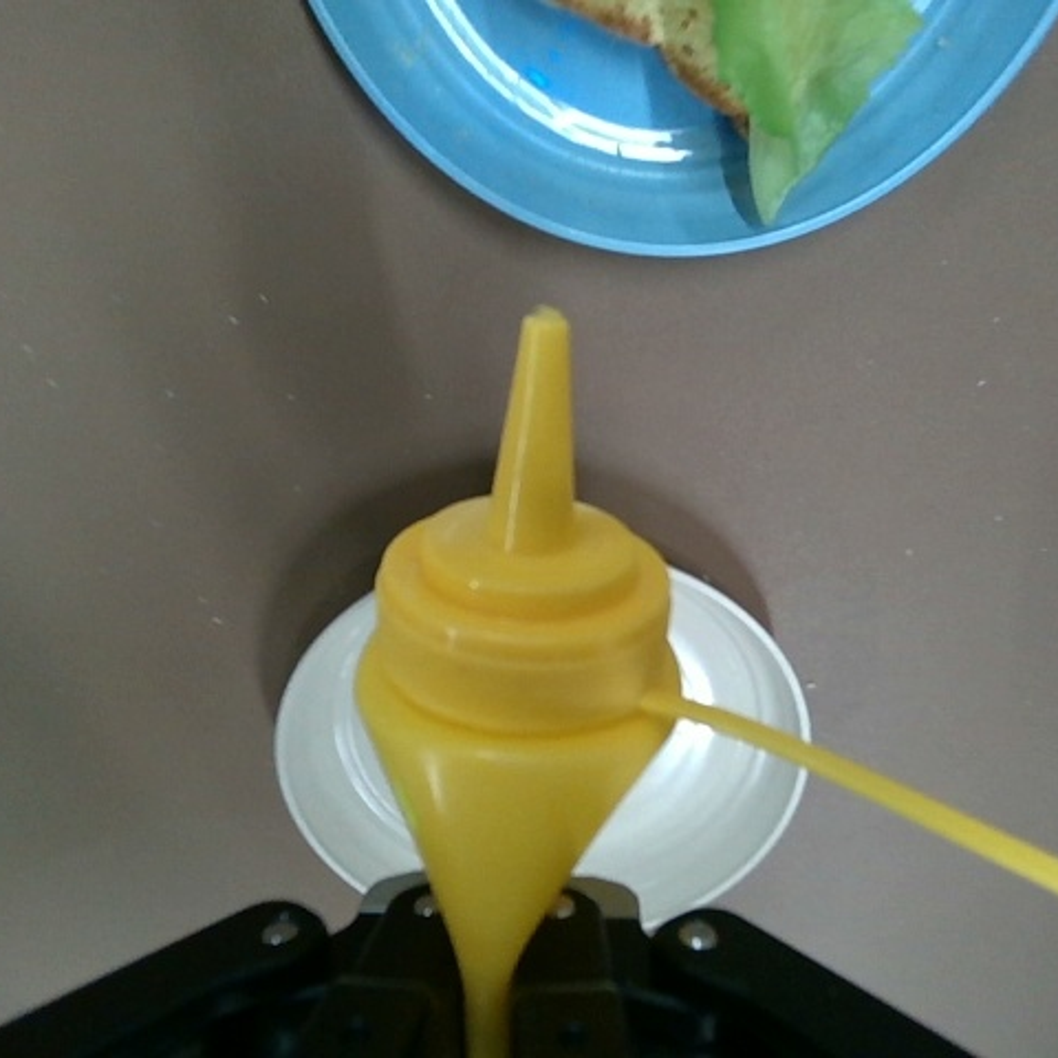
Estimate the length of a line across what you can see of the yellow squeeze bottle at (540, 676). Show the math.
True size ≈ 3.9 cm
Opposite edges: (369, 731), (666, 637)
Apparent size = sqrt((666 - 369)^2 + (731 - 637)^2) = 312 px
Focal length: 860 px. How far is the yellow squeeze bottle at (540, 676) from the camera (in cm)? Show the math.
Depth = focal length * true size / apparent size = 860 * 3.9 / 312 = 10.8 cm
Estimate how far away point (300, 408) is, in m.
0.280
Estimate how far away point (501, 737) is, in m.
0.105
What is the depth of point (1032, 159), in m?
0.252
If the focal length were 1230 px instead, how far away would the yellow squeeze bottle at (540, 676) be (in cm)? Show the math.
Depth = focal length * true size / apparent size = 1230 * 3.9 / 312 = 15.4 cm
